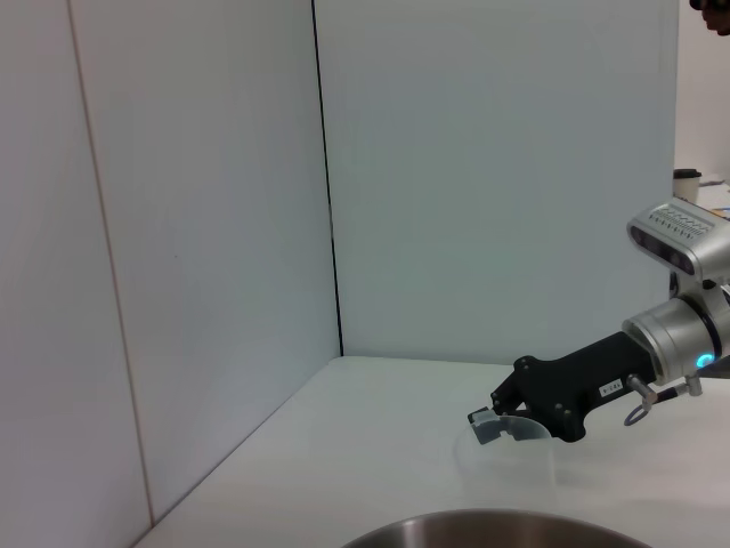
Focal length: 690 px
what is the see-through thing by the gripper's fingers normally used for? it's a clear cup, normally used for holding drinks.
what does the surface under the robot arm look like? a plain white tabletop
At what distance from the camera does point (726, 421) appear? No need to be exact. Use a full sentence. In camera coordinates, point (726, 421) has a depth of 67 centimeters.
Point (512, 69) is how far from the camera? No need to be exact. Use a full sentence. The range from the camera to point (512, 69) is 77 centimeters.
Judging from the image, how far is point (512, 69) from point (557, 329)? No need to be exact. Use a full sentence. The distance separating point (512, 69) and point (557, 329) is roughly 31 centimeters.
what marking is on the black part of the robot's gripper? a small white label with dark print
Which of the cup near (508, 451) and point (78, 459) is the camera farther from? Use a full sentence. In this photo, of the cup near (508, 451) and point (78, 459), the more distant one is the cup near (508, 451).
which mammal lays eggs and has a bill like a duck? the platypus
